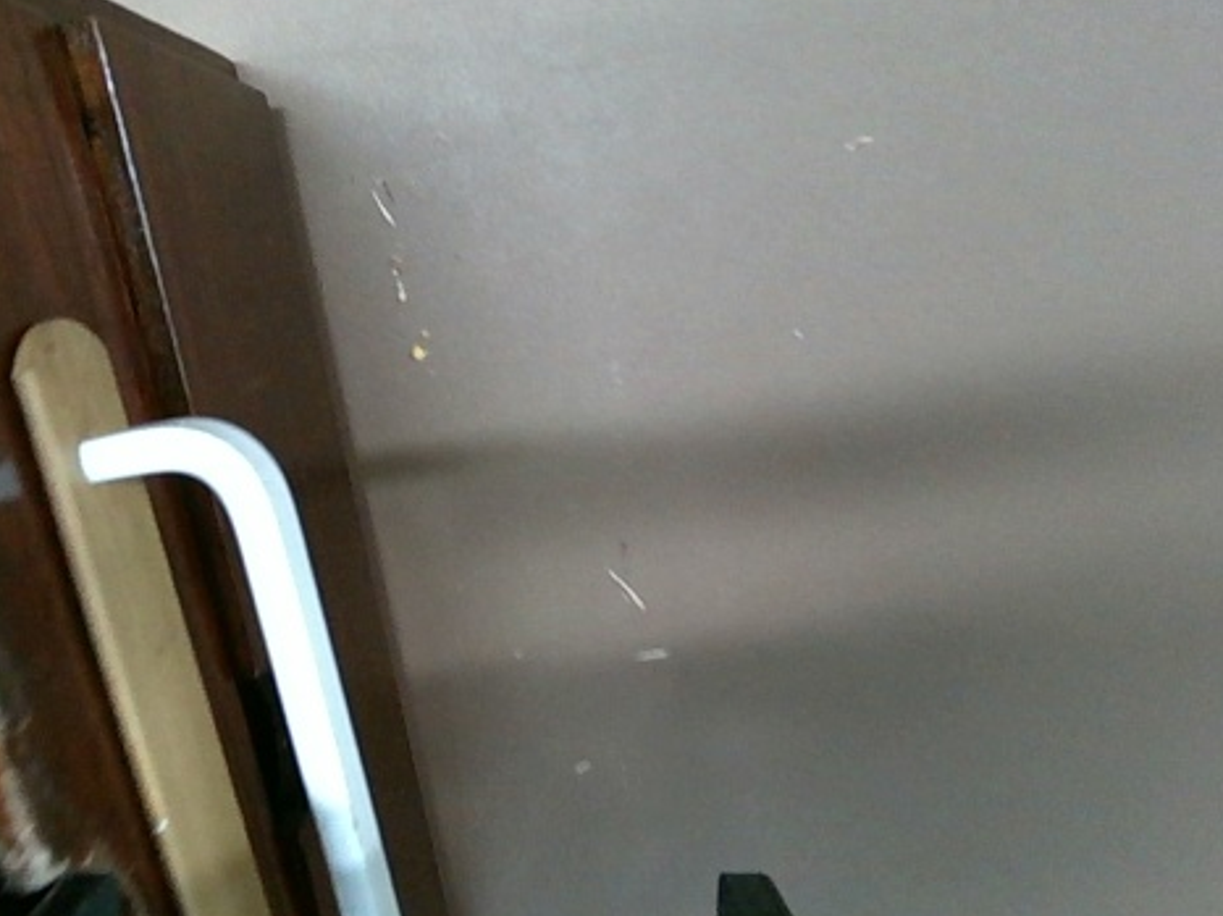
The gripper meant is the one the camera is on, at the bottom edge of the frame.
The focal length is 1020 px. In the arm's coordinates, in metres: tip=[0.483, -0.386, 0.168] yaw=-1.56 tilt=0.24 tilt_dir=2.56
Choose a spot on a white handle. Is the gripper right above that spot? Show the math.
White handle: pixel (216, 452)
Where the gripper would land: (520, 557)
Error right in the picture ≈ -0.035 m
Error up in the picture ≈ 0.069 m
Picture right, in the arm's axes = (cos(yaw), sin(yaw)) = (cos(-1.56), sin(-1.56)) = (0.011, -1.000)
Picture up, in the arm's axes = (-sin(yaw), cos(yaw)) = (1.000, 0.011)
Move = error right * picture right + error up * picture up = -0.035 * (0.011, -1.000) + 0.069 * (1.000, 0.011) = (0.069, 0.036) m
Goal = tip + move = (0.483, -0.386) + (0.069, 0.036) = (0.552, -0.350) m
Distance to move = sqrt(0.069^2 + 0.036^2) = 0.078 m
Lined up (within 0.02 m)? 0.078 >= 0.02, so no
